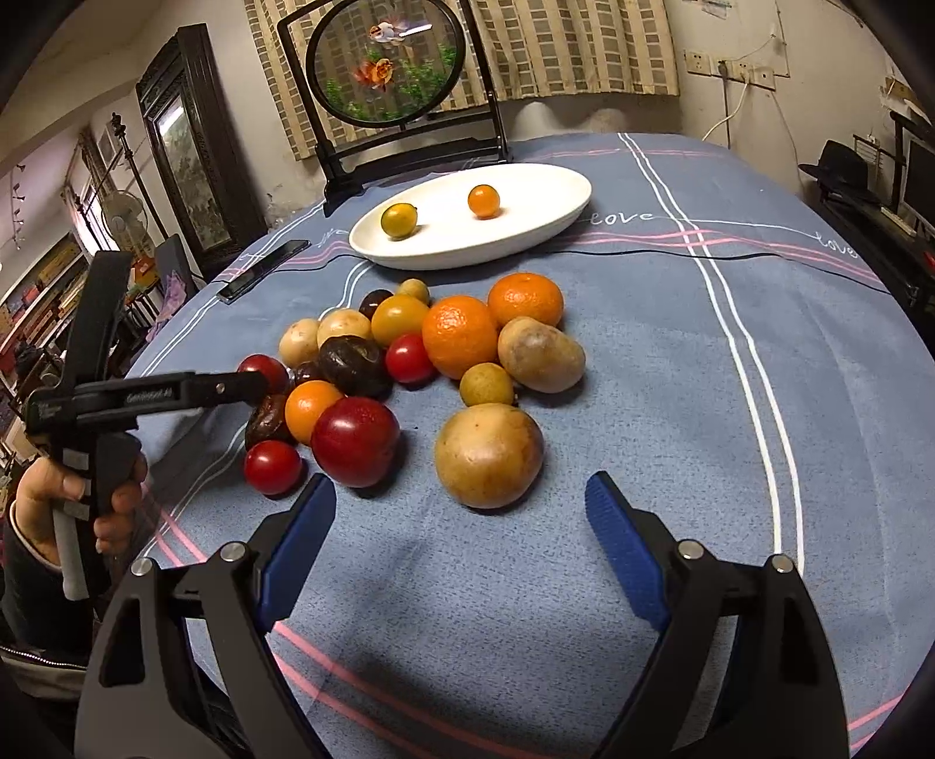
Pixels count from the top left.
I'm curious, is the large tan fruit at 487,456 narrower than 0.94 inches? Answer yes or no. no
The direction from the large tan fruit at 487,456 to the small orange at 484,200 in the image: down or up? up
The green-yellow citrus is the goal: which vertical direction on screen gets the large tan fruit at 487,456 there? up
